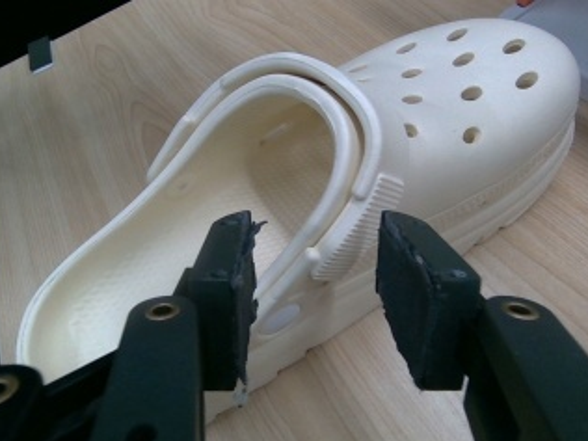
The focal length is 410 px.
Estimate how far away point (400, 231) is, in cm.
8.9
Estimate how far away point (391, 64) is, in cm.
18.0
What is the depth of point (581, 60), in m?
0.226
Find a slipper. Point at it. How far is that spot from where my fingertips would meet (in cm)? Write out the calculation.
Where the fingertips would meet: at (315, 246), depth ≈ 11.2 cm
Slipper: at (423, 131), depth ≈ 14.8 cm
Forward = object depth - fingertip depth = 14.8 - 11.2 = 3.6 cm
Right of the fingertips ≈ 4.2 cm
Down from the fingertips ≈ -4.0 cm
Distance = √(forward² + right² + down²) = √(3.6² + 4.2² + (-4.0)²) = 6.8 cm
